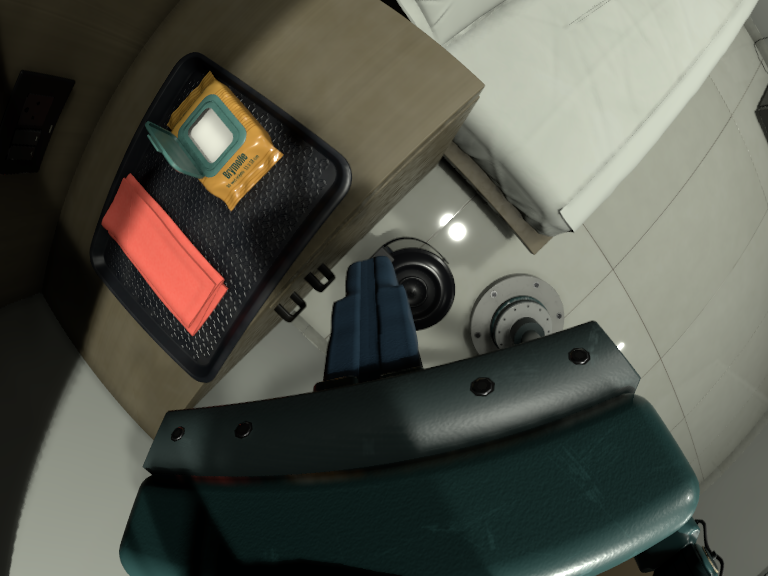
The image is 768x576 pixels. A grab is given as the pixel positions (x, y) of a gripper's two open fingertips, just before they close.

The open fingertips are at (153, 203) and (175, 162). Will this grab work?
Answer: No

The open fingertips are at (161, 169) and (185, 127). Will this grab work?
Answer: Yes

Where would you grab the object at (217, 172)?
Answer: [[166, 177], [196, 142]]

